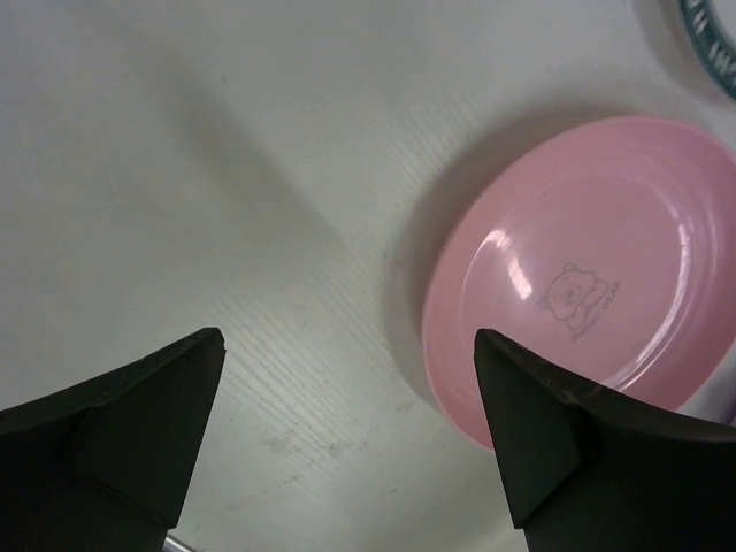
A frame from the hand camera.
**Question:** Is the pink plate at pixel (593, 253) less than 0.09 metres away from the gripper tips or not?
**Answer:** no

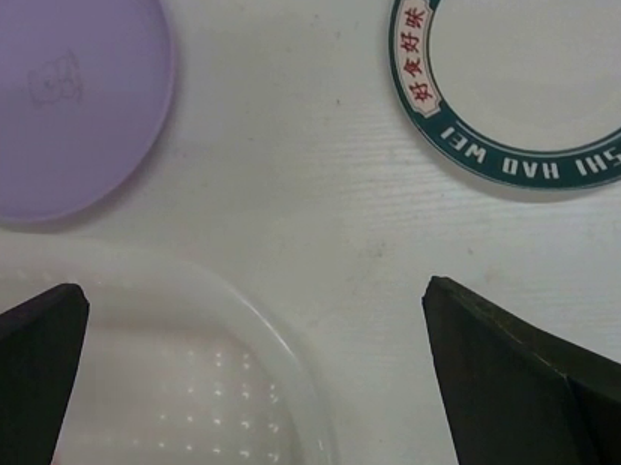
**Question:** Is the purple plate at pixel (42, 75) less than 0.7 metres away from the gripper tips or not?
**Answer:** yes

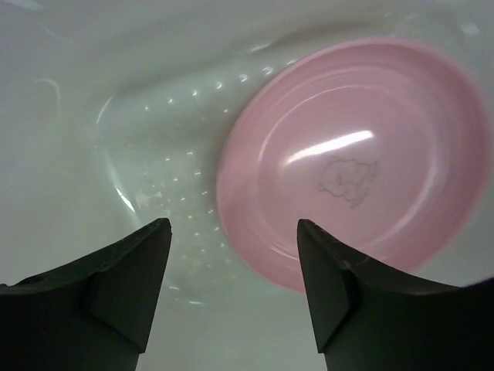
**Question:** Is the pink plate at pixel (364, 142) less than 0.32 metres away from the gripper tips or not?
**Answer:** yes

